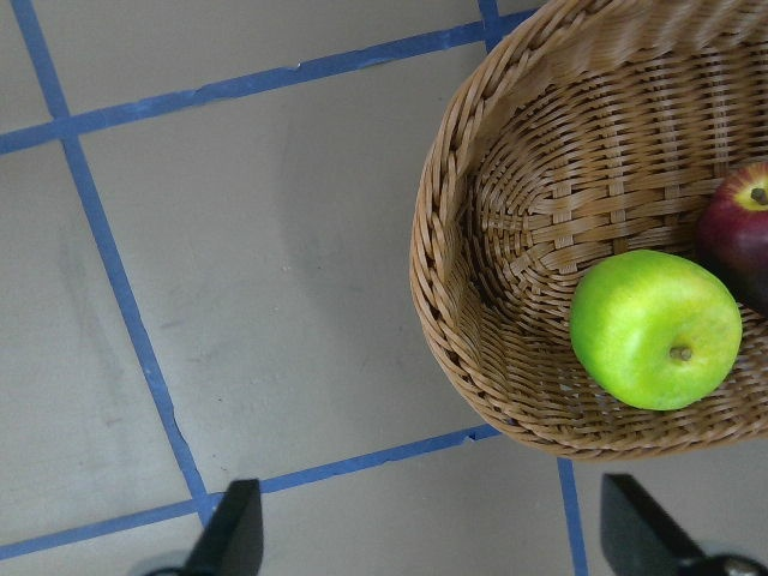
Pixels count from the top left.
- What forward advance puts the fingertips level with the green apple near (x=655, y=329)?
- 116 millimetres
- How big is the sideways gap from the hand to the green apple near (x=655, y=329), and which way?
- right: 119 millimetres
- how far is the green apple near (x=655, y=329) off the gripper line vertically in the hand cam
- up: 25 millimetres
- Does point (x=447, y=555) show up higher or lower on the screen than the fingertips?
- lower
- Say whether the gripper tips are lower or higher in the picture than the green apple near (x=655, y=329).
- lower
